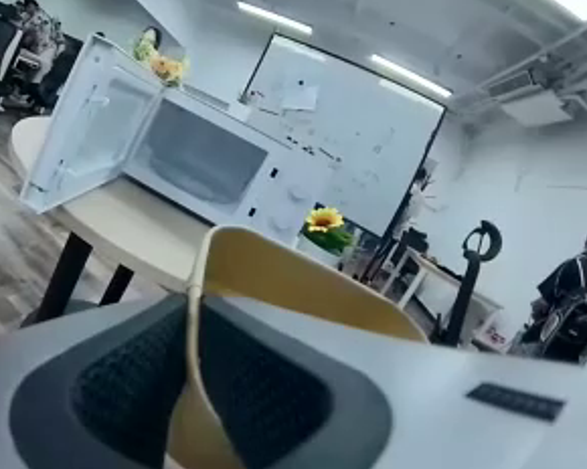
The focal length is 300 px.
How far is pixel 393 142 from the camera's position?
6.119 feet

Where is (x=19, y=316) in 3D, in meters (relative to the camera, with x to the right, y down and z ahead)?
(-0.947, 0.373, 0.844)

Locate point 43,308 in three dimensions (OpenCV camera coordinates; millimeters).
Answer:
(-696, 266, 715)

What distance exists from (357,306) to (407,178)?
72.54 inches

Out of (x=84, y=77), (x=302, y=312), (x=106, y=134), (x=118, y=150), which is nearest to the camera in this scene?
(x=302, y=312)

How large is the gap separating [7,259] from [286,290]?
4.732 ft

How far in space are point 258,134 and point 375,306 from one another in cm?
53.0

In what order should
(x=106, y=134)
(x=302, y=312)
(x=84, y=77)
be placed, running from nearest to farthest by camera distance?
(x=302, y=312) < (x=84, y=77) < (x=106, y=134)

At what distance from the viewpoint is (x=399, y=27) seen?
3899 millimetres

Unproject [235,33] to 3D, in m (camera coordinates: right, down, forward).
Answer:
(-0.810, -3.447, 4.489)

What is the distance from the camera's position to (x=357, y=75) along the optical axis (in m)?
1.807

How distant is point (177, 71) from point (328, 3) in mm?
4494

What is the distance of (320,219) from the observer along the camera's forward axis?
739 millimetres

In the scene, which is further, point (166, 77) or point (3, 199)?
point (3, 199)

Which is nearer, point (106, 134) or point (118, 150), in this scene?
point (106, 134)

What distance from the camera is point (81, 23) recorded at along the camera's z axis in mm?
3142

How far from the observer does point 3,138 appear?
1.728m

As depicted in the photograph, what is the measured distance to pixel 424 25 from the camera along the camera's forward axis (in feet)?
11.989

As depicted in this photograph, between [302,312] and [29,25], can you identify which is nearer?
[302,312]

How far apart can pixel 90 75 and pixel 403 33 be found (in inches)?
197.53

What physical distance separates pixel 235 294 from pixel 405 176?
1.893 meters

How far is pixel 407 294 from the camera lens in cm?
332.3

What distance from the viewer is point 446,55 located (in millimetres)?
4124
